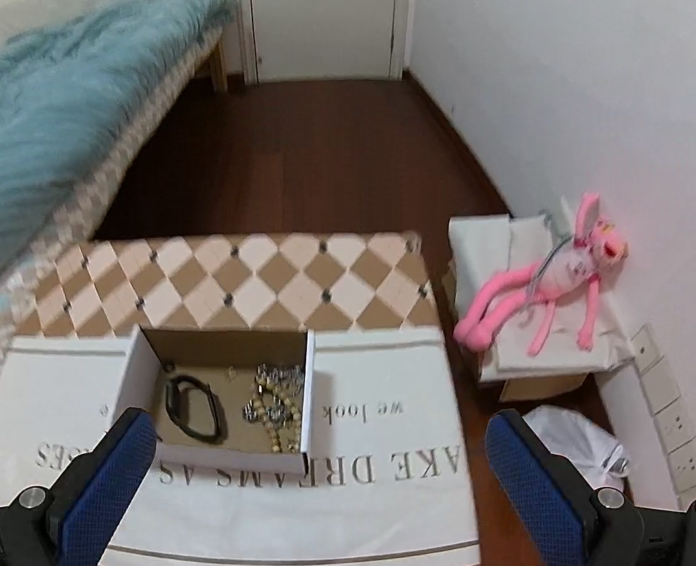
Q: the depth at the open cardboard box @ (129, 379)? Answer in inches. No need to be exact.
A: The open cardboard box @ (129, 379) sits about 13 inches away.
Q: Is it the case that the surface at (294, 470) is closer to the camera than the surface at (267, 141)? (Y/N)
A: Y
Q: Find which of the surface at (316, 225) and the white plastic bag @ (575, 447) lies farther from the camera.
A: The surface at (316, 225) is deeper.
